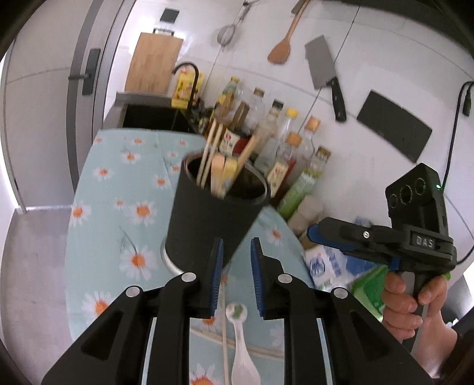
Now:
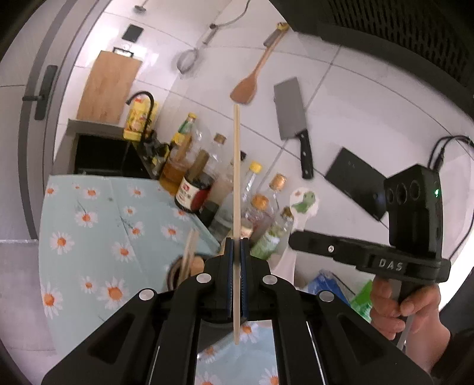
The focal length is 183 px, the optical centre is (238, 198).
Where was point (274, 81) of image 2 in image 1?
[304, 41]
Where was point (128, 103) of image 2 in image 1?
[173, 73]
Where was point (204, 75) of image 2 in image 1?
[243, 46]
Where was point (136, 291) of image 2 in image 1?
[164, 212]
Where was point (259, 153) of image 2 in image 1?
[295, 102]
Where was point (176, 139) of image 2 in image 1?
[220, 99]
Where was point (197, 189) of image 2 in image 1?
[238, 138]
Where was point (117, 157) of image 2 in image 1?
[165, 124]
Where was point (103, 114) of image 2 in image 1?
[151, 85]
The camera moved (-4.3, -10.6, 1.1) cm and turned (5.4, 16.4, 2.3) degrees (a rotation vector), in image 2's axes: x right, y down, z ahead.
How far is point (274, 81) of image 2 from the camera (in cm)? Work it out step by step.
Same point in image 1: (304, 41)
Lens distortion: too large to triangulate
Depth ≈ 47.1 cm
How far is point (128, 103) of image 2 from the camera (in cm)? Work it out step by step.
Same point in image 1: (173, 73)
Lens distortion: too large to triangulate
Depth ≈ 59.2 cm
